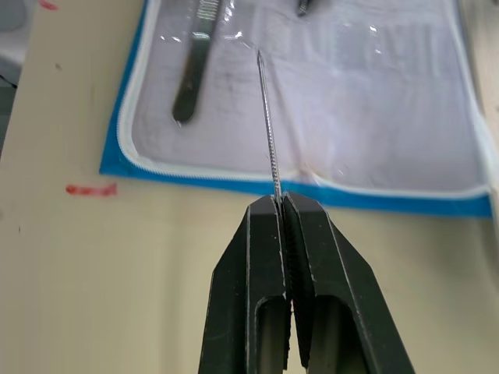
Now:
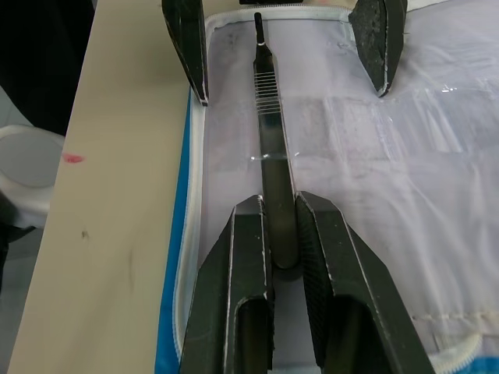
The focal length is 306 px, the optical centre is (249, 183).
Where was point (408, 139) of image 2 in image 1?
[306, 52]
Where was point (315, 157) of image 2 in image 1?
[238, 47]
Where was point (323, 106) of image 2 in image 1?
[255, 11]
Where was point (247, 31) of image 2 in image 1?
out of view
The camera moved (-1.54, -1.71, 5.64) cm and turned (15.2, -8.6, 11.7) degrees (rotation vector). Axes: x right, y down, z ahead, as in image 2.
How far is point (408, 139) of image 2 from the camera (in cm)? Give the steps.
In image 1: (306, 52)
Lens distortion: small
Without the rotation = (306, 52) rotated by (-15.2, 8.6, -11.7) degrees = (330, 124)
Disparity in x = 330 - 408 = -78 px
Pixels from centre = 330 - 249 = 81 px
Depth = (focal length × move right - pixels from centre × move ahead) / disparity = (306 × (-1.54) - 81 × 5.64) / (-78) = (-471.24 - 456.84) / (-78) = -928.08 / (-78) = 11.9 cm
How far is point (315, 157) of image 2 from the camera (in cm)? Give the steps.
In image 1: (238, 47)
Lens distortion: small
Without the rotation = (238, 47) rotated by (-15.2, 8.6, -11.7) degrees = (266, 136)
Disparity in x = 266 - 315 = -49 px
Pixels from centre = 266 - 249 = 17 px
Depth = (focal length × move right - pixels from centre × move ahead) / disparity = (306 × (-1.54) - 17 × 5.64) / (-49) = (-471.24 - 95.88) / (-49) = -567.12 / (-49) = 11.6 cm
